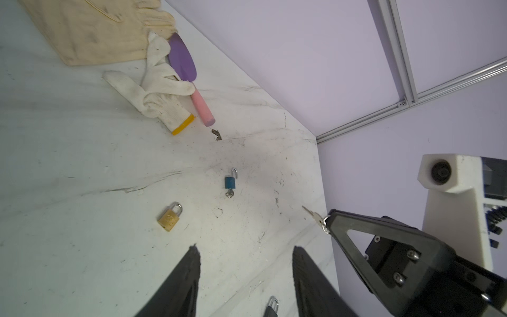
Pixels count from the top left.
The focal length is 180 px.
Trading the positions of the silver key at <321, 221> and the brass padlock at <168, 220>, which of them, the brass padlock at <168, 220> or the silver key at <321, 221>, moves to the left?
the silver key
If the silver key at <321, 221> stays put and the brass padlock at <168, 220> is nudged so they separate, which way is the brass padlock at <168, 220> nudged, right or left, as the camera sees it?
left
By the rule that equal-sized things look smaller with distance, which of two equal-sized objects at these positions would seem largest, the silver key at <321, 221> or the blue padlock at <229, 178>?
the silver key
